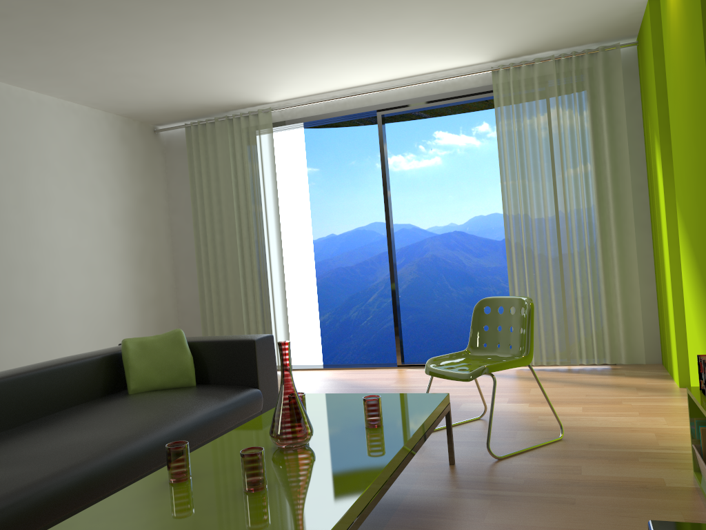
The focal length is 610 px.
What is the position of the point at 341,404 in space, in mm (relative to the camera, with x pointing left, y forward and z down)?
(55, 2942, 672)

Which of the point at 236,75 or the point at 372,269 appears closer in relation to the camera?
the point at 236,75

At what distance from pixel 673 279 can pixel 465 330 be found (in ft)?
25.1

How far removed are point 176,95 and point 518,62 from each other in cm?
302

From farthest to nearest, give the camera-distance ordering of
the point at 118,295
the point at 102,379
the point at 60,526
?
the point at 118,295 → the point at 102,379 → the point at 60,526

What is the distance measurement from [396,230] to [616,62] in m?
7.21

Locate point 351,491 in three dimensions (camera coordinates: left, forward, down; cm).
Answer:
(0, 182, 67)

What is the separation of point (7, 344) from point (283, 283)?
7.86 feet

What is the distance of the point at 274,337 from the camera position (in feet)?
19.9

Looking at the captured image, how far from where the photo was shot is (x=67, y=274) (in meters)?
5.20

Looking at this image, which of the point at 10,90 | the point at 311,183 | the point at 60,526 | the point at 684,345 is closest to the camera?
the point at 60,526

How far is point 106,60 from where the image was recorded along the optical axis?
175 inches

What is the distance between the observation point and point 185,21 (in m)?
3.88

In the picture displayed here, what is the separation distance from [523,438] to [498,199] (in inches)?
339

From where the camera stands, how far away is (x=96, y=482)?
2.32 metres

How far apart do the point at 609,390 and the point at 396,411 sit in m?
2.18

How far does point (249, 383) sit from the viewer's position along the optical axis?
3630mm

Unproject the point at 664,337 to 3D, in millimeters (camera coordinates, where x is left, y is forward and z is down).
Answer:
(-2384, 4671, 550)

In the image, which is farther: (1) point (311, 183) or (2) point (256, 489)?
(1) point (311, 183)

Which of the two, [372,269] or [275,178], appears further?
[372,269]

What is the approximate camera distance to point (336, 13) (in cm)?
395

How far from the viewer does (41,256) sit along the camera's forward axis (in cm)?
497

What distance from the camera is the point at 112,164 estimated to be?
582 centimetres
